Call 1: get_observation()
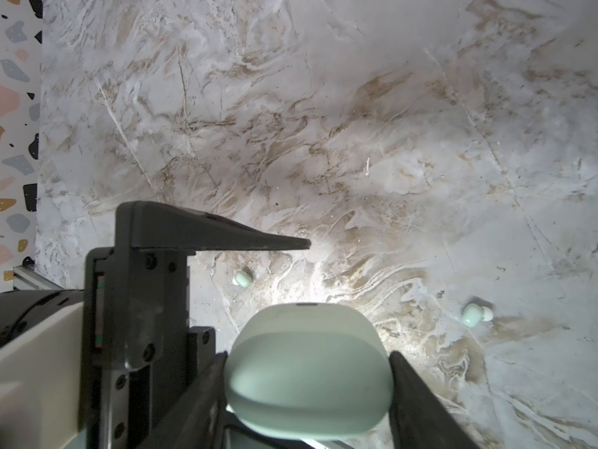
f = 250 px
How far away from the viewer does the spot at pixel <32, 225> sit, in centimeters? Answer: 57.1 centimetres
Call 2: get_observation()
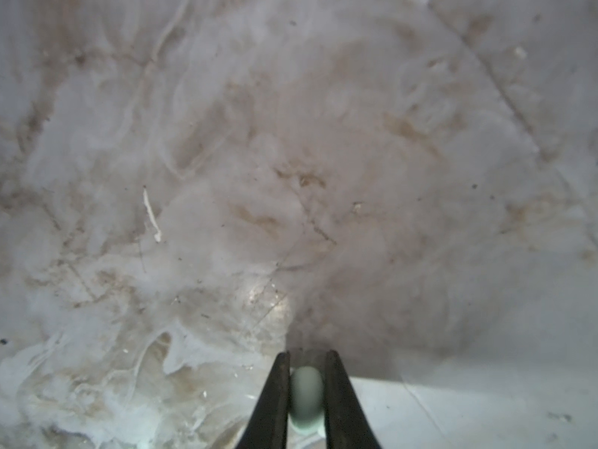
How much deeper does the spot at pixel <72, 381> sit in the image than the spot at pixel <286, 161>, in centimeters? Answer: 5.2 centimetres
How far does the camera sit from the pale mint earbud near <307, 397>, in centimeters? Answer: 8.9 centimetres
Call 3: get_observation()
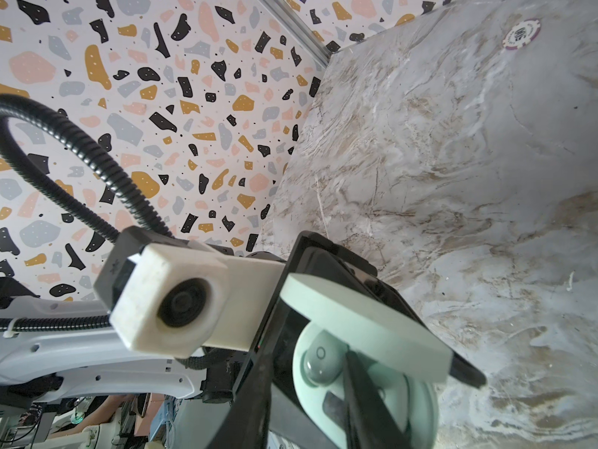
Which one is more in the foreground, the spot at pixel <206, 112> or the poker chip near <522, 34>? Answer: The poker chip near <522, 34>
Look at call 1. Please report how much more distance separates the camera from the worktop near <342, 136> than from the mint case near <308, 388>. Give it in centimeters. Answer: 19.7 centimetres
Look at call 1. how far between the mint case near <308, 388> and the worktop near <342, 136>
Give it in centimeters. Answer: 24.7 centimetres
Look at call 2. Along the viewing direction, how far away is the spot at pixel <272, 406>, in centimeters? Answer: 6.9 centimetres
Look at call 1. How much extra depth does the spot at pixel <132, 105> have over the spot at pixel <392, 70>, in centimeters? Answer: 14.1 centimetres
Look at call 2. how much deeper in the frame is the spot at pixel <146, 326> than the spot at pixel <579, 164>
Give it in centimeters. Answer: 4.7 centimetres
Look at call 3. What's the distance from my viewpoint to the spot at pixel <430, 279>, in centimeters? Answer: 33.1 centimetres
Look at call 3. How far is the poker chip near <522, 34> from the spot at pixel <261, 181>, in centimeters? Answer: 63.0 centimetres
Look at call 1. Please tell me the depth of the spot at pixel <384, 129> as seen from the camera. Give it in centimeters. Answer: 26.1 centimetres
